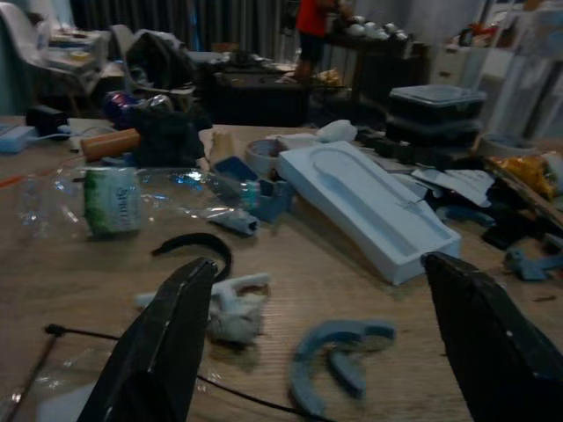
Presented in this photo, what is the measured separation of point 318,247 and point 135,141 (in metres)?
0.275

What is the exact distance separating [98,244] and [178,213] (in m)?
0.083

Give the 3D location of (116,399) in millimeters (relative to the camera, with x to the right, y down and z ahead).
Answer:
(-29, 33, 62)

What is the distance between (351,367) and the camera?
8.88 inches

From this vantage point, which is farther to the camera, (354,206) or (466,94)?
(466,94)

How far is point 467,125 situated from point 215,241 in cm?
51.7

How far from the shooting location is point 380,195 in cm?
37.1

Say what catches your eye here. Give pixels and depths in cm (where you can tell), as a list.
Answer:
- clear plastic bottle [106,200]
- crumpled white scrap [230,308]: 24.3 cm

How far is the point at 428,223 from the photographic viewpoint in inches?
14.41

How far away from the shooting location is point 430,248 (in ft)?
1.069

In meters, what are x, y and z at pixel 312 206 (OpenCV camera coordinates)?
(0.034, -0.005, 0.422)

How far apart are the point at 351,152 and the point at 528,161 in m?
0.255

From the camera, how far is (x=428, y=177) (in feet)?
1.498

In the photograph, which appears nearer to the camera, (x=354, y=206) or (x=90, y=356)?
(x=90, y=356)

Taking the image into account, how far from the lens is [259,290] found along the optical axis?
11.29 inches

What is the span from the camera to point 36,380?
0.204 metres

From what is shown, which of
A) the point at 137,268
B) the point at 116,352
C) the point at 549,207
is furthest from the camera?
the point at 549,207

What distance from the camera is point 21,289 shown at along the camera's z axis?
26.6 centimetres
